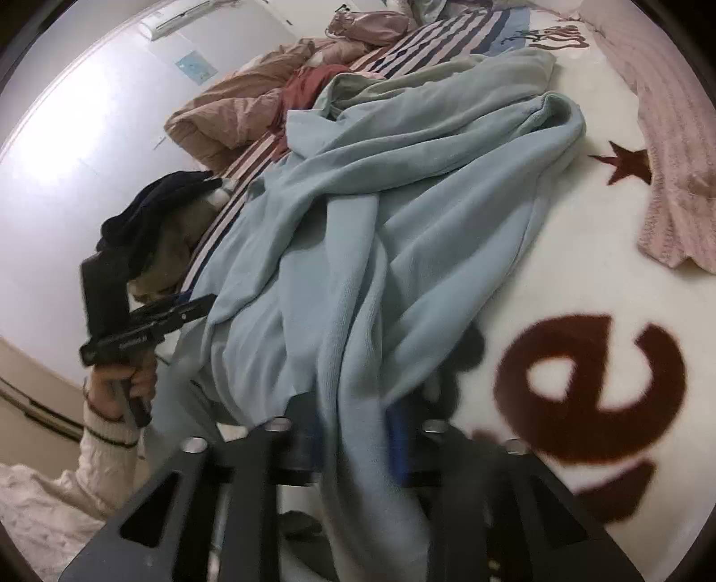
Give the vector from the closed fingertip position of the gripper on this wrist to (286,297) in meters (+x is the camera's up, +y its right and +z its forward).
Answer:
(0.041, -0.038, 0.023)

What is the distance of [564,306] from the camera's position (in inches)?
3.29

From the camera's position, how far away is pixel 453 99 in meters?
0.146

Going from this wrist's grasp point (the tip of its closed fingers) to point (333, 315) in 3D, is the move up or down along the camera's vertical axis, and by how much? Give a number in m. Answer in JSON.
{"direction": "up", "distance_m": 0.032}

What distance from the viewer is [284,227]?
0.576 feet

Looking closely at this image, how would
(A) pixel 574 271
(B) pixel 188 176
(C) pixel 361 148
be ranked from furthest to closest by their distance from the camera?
(B) pixel 188 176, (C) pixel 361 148, (A) pixel 574 271

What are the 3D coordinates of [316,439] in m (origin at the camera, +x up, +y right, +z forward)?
(-0.043, -0.011, 0.080)

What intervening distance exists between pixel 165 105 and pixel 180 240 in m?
2.477

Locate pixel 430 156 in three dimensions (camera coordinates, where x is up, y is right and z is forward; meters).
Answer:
(0.089, 0.047, 0.144)

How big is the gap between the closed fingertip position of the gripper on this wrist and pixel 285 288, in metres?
0.067

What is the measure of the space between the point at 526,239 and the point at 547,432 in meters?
0.081

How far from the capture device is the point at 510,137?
0.123 metres

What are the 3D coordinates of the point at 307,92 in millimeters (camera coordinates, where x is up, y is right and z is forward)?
(341, -72, 342)

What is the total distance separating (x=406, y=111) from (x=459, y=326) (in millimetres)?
160

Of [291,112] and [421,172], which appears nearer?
[421,172]

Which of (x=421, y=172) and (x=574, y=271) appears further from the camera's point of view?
(x=421, y=172)

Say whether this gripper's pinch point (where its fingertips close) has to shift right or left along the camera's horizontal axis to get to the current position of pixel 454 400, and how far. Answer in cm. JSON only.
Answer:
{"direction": "right", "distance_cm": 3.8}

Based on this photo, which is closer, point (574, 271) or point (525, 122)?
point (574, 271)

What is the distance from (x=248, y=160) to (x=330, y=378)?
666mm

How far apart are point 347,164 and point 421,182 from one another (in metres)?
0.047

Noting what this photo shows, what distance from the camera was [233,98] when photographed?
0.634 m

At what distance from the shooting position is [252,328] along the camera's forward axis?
0.178m

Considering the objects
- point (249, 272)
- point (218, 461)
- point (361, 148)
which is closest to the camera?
point (218, 461)

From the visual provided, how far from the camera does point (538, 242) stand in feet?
0.334

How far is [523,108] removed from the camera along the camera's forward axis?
11.4 centimetres

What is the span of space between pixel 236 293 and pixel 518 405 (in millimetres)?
202

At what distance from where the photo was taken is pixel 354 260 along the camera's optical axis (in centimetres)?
12.1
